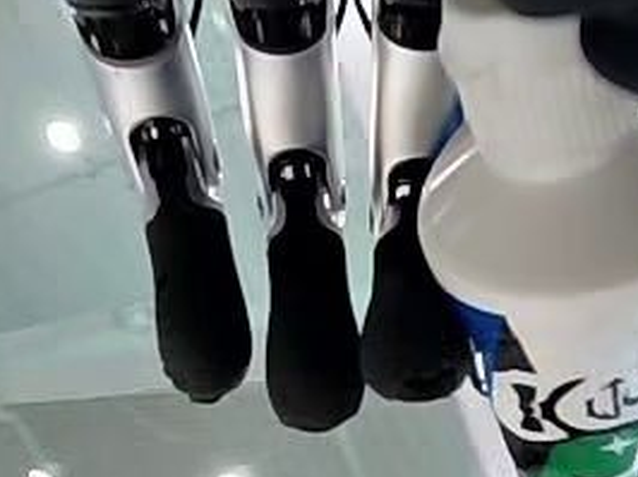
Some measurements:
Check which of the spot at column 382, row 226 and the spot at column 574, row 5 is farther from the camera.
the spot at column 382, row 226
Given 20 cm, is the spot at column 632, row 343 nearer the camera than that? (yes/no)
yes
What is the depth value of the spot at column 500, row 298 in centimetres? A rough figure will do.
9 cm
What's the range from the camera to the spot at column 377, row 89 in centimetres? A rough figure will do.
15 cm
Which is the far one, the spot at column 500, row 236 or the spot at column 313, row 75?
the spot at column 313, row 75
